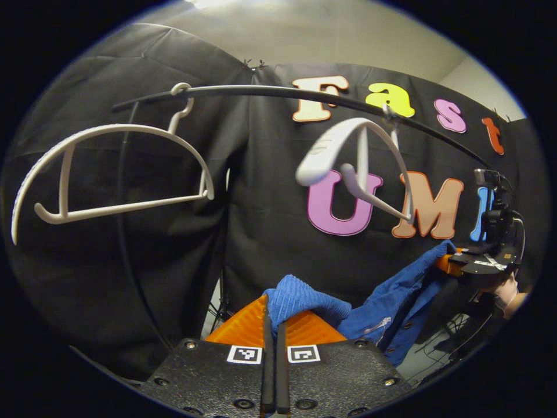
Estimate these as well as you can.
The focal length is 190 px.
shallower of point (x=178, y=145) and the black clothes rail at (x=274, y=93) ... The black clothes rail at (x=274, y=93)
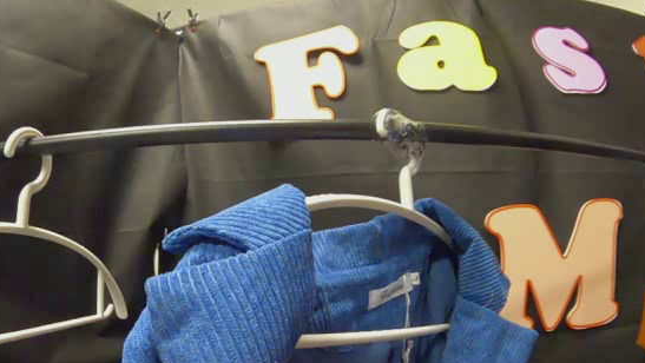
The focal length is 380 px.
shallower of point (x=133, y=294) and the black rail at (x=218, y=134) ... The black rail at (x=218, y=134)
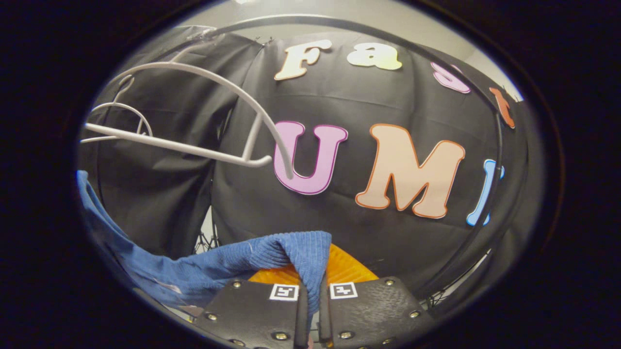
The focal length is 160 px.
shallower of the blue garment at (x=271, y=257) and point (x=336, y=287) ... Point (x=336, y=287)
